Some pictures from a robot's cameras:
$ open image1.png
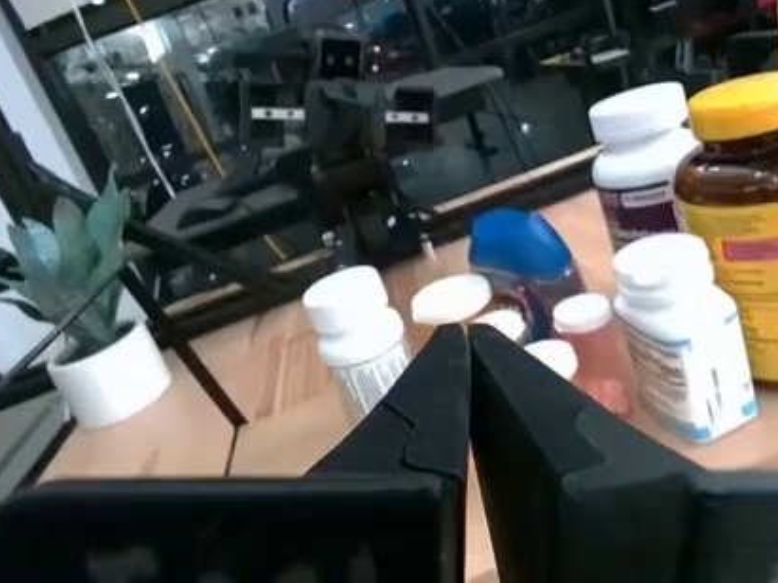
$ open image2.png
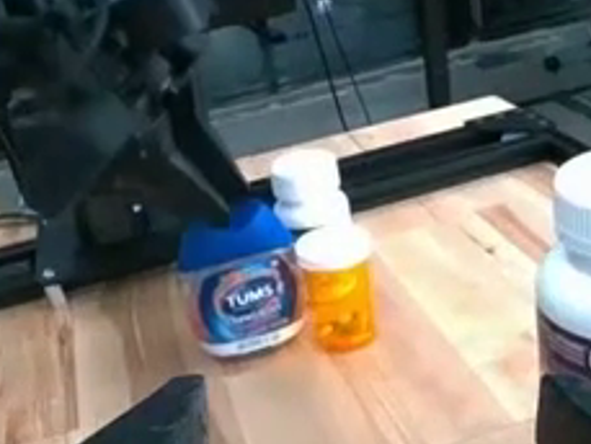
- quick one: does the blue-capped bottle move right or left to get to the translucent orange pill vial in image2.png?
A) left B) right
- B
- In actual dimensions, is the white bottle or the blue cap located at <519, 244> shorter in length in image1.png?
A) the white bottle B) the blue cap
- B
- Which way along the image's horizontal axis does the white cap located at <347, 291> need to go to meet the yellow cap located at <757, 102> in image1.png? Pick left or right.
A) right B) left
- A
